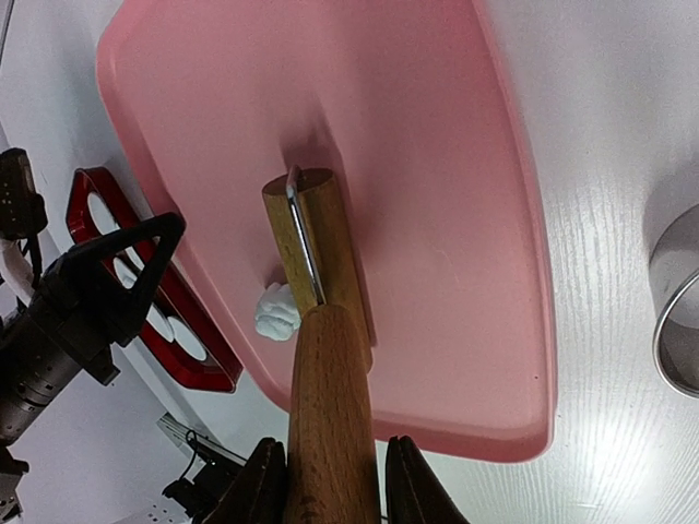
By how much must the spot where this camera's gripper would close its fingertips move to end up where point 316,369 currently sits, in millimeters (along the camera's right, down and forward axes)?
(-10, -18, 19)

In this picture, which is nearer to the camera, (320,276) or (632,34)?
(632,34)

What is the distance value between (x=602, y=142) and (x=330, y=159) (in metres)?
0.103

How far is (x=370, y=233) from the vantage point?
16.0cm

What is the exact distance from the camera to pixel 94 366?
17.6 cm

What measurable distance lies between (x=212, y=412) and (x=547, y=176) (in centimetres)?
49.4

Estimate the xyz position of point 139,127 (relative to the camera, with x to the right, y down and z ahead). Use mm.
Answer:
(-130, -87, 208)

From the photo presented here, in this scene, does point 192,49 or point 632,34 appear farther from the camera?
point 192,49

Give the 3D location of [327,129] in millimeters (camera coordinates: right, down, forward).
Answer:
(-6, -53, 143)

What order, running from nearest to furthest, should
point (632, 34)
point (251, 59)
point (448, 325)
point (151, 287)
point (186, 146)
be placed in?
point (632, 34) < point (251, 59) < point (448, 325) < point (186, 146) < point (151, 287)

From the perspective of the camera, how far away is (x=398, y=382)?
210 mm

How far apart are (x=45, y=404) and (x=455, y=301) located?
0.258m

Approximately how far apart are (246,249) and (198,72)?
10.3 cm

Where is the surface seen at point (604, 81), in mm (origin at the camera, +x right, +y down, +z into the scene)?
(77, -53, 83)

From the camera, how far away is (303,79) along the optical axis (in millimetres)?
135

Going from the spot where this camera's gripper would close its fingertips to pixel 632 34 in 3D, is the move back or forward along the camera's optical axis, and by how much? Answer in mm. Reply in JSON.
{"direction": "back", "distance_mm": 23}

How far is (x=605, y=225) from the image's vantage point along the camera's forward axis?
0.347 feet

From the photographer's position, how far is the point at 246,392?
351 mm

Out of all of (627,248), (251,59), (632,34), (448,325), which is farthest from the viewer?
(448,325)

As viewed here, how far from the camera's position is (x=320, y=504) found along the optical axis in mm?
71

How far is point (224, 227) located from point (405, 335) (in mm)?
120

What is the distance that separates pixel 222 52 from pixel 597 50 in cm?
14.8

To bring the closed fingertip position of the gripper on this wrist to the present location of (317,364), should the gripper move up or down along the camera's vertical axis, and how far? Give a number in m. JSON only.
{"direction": "up", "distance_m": 0.019}

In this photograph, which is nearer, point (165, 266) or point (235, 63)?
point (235, 63)

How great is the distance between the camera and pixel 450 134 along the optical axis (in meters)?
0.119

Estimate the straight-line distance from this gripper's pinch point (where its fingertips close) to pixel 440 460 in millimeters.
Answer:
183

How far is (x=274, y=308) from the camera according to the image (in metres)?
0.191
